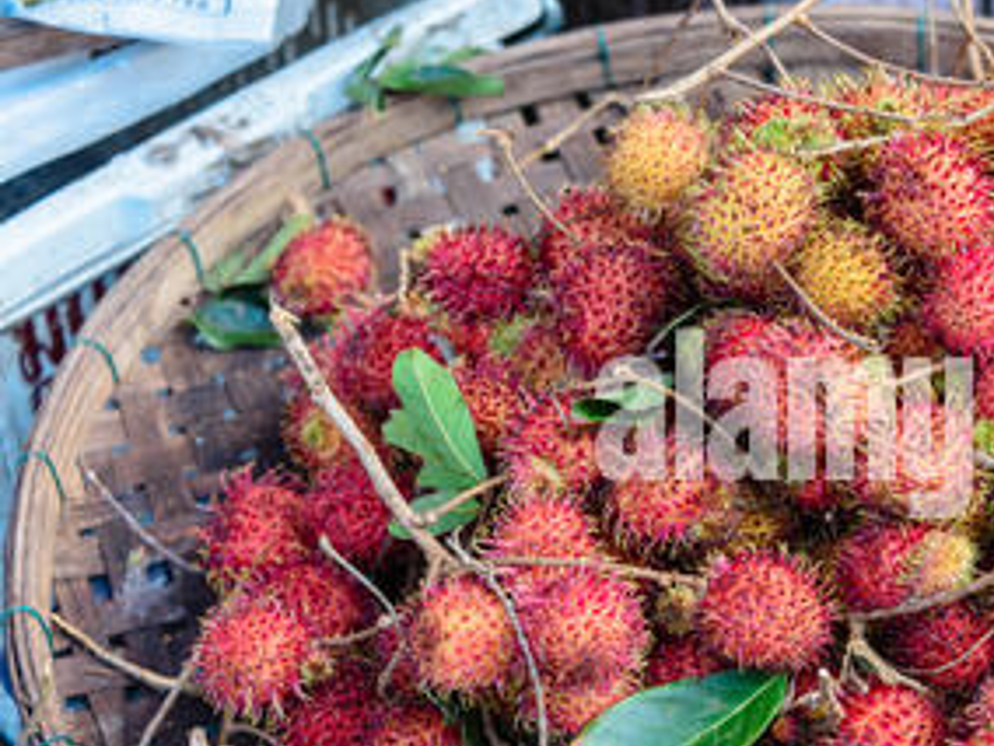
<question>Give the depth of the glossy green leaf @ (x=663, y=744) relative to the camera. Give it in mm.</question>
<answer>Approx. 692 mm.</answer>
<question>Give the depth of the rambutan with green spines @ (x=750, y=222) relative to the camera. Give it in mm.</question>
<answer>Approx. 710 mm.</answer>
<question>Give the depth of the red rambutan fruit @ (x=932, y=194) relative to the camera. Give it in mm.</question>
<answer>Approx. 722 mm.</answer>
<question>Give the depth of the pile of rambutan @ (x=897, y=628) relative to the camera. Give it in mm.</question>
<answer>Approx. 718 mm.</answer>
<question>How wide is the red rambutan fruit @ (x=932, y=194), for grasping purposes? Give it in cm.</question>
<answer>Approx. 4.6 cm.</answer>
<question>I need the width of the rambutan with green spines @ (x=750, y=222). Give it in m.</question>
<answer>Approx. 0.052 m.</answer>
